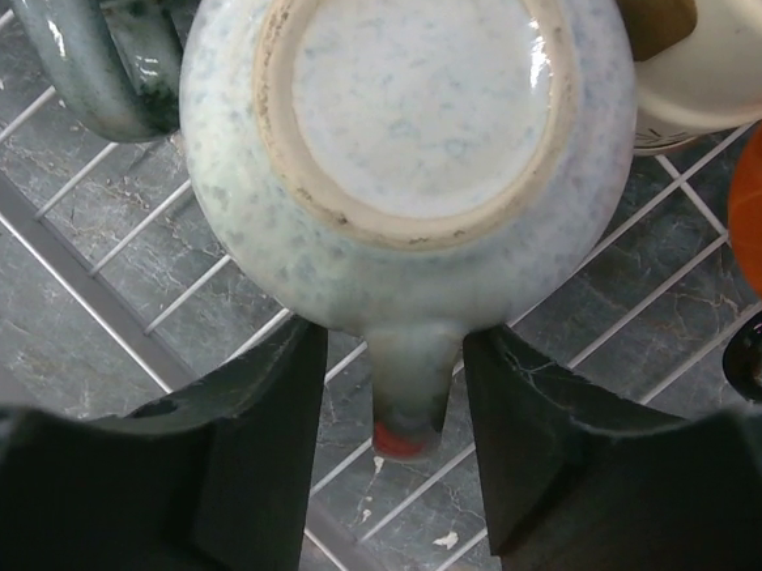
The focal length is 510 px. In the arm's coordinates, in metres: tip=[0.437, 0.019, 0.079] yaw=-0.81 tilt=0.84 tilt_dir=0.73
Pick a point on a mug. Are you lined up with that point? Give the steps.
Mug: pixel (90, 3)
Where the gripper would land if it went straight down: (393, 316)
Gap right in the image ≈ -0.063 m
Gap up in the image ≈ 0.069 m
Image right, in the arm's axes = (cos(yaw), sin(yaw)) = (cos(-0.81), sin(-0.81)) = (0.689, -0.724)
Image up, in the arm's axes = (-sin(yaw), cos(yaw)) = (0.724, 0.689)
Move = gap right × image right + gap up × image up = -0.063 × (0.689, -0.724) + 0.069 × (0.724, 0.689) = (0.007, 0.093) m
Goal = tip + move = (0.437, 0.019) + (0.007, 0.093) = (0.444, 0.112) m
Distance to move = √(0.007² + 0.093²) = 0.093 m
Lined up (within 0.02 m)? 0.093 ≥ 0.02, so no
